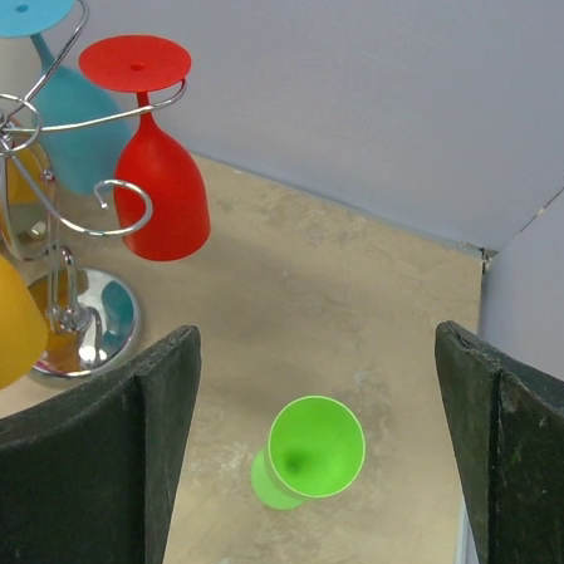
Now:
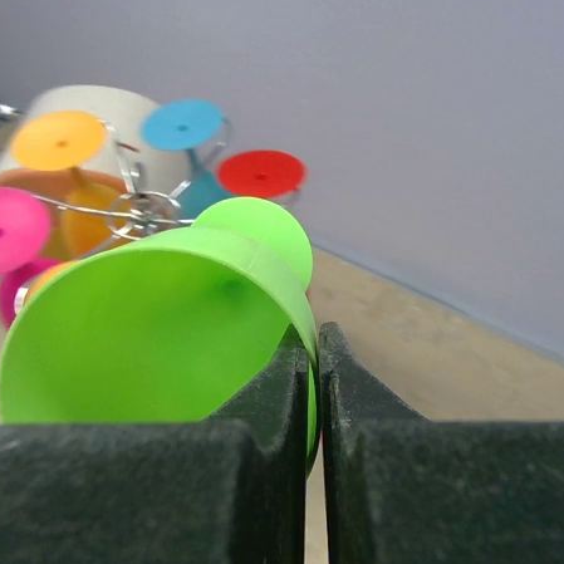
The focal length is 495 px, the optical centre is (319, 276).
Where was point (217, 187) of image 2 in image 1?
[83, 84]
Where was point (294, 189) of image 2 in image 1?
[181, 80]
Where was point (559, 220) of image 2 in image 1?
[454, 106]
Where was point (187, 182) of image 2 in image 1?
[42, 80]
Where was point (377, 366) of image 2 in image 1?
[286, 275]
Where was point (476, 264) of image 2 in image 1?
[375, 159]
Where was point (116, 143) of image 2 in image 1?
out of view
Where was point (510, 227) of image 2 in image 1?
[407, 118]
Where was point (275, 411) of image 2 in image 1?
on the gripper
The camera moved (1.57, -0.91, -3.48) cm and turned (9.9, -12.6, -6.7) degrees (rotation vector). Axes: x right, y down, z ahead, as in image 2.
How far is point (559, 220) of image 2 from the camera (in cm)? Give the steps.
In image 1: (454, 106)
Lens distortion: small
Without the rotation = (454, 106) rotated by (-9.9, 12.6, 6.7) degrees = (587, 210)
Shift in x = 587 - 559 = 28 px
Pixels from centre = 587 - 319 = 268 px
Depth = (focal length · move right - pixels from centre · move ahead) / shift = (495 · 1.57 - 268 · (-3.48)) / 28 = (777.15 - (-932.64)) / 28 = 1709.79 / 28 = 61.1 cm
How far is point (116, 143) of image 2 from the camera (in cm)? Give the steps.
In image 1: out of view, so can't triangulate
Depth by eye ≈ 55.5 cm
